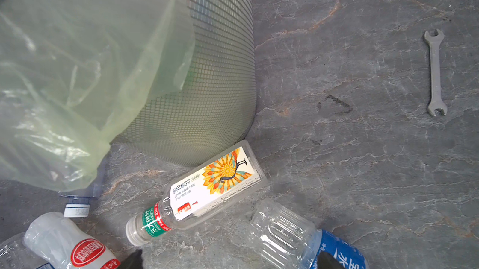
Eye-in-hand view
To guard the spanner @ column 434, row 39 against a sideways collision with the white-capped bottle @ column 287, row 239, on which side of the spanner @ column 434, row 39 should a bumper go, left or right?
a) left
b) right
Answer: a
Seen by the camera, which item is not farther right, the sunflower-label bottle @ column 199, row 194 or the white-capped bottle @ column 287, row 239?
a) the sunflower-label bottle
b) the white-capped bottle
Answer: a
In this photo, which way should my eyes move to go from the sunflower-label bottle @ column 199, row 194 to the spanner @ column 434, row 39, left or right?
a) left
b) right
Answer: b
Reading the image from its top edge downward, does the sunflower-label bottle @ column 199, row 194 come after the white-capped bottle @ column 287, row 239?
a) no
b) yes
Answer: a
